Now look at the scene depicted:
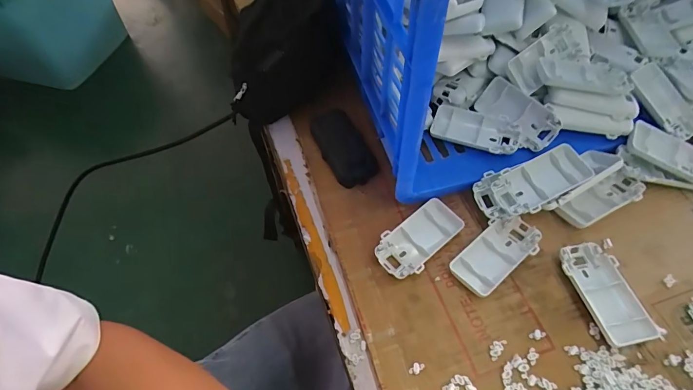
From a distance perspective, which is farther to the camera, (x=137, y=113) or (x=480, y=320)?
(x=137, y=113)

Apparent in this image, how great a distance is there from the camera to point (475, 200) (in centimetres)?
40.0

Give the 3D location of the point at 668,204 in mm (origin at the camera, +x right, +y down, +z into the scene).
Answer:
(352, 11, 412)

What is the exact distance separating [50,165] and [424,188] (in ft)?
5.60

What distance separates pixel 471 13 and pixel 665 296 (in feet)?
1.10

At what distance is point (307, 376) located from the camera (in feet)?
1.60

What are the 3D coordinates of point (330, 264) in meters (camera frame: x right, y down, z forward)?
(-0.017, 0.074, 0.402)

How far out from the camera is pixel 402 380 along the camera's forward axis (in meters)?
0.33

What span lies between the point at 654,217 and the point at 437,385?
29.9 centimetres

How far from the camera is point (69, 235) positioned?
1.11 m

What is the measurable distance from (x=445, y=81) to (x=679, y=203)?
0.937 ft

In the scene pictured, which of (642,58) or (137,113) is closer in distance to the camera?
(642,58)

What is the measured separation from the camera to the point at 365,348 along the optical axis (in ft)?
1.15

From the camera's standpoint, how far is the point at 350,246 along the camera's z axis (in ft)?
1.32

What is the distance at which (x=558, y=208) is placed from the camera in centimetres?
38.4

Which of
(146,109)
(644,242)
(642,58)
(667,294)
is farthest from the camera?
(146,109)

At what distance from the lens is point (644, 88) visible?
0.43m

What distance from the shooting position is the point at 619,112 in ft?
1.34

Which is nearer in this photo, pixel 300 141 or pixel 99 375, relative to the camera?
pixel 99 375

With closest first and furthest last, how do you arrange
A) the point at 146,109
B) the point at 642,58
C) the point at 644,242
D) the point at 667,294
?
the point at 667,294 → the point at 644,242 → the point at 642,58 → the point at 146,109

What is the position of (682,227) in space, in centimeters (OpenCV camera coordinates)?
(35.3, 3.5, 39.7)

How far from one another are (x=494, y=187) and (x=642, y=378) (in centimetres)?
20.1

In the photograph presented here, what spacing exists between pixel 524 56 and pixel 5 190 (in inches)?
73.28
